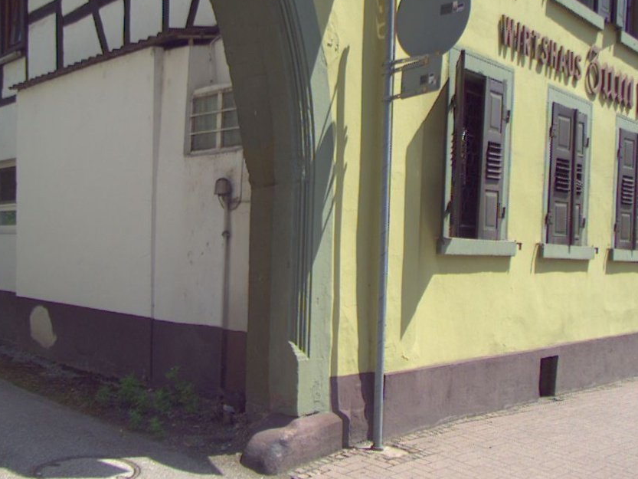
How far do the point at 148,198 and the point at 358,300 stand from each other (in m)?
2.40

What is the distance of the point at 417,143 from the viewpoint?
6053 millimetres

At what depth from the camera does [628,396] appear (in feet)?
27.8

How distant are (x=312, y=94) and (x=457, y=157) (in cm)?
157

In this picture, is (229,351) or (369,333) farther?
(229,351)

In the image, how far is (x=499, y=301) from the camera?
729 centimetres

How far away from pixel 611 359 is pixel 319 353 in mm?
5449

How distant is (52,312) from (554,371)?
5.43 meters

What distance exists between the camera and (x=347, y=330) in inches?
220

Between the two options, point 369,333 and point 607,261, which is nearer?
point 369,333

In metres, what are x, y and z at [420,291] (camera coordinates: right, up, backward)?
(0.78, -0.40, -6.21)

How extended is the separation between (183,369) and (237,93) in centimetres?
254

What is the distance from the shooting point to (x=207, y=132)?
6.77m

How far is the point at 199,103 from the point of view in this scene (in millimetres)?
6784

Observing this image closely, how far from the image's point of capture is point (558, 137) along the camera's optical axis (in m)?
8.27

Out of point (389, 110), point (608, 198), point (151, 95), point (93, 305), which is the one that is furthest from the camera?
point (608, 198)

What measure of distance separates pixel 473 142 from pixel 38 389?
453 cm

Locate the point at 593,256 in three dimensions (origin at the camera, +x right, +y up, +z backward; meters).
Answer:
(2.99, -0.19, -9.10)

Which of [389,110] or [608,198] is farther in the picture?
[608,198]

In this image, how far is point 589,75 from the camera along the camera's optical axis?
29.2 feet

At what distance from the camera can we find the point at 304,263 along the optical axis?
524 cm

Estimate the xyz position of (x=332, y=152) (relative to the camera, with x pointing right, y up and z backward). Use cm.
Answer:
(8, 58, -539)

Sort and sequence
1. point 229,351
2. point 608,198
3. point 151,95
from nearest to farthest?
point 229,351, point 151,95, point 608,198
